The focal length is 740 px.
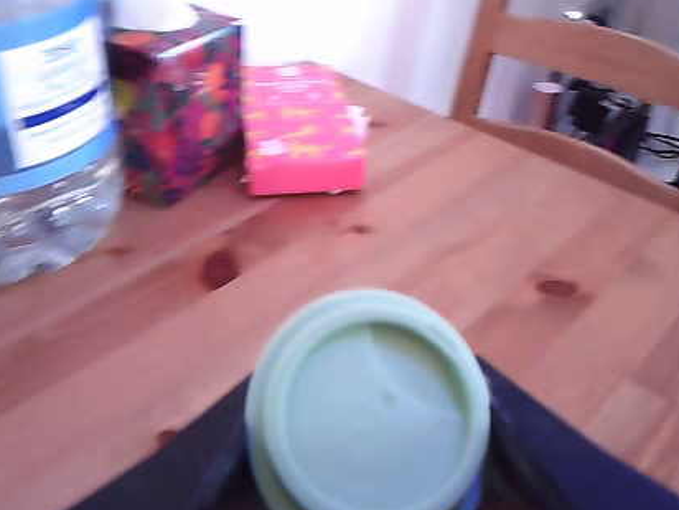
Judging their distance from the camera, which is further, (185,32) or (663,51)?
(663,51)

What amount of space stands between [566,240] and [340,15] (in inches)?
16.01

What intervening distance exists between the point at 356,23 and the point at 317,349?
80.4 centimetres

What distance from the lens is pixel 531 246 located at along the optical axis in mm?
551

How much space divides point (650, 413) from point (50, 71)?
1.273ft

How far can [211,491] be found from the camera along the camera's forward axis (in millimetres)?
89

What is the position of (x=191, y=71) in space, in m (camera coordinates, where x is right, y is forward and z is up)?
(-0.104, 0.519, 0.129)

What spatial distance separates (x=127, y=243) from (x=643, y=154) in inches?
44.20

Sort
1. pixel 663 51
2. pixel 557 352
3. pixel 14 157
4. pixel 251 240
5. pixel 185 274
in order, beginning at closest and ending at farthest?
pixel 14 157 < pixel 557 352 < pixel 185 274 < pixel 251 240 < pixel 663 51

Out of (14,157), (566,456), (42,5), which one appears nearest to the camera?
(566,456)

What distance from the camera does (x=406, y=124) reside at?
69.8 cm

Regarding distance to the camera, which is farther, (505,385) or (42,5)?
(42,5)

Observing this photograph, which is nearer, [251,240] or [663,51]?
[251,240]

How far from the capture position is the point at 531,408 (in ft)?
0.352

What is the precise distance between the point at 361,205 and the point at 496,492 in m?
0.484

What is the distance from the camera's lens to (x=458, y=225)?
1.863ft

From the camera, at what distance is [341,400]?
0.326 feet

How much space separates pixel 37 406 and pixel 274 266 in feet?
0.575

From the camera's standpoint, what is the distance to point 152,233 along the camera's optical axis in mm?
538

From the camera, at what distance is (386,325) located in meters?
0.105

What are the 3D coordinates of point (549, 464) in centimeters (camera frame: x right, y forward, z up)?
(2.5, 9.0, -2.5)

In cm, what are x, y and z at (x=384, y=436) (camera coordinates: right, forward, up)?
(0.6, 9.7, -2.3)

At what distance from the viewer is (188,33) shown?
1.723 feet
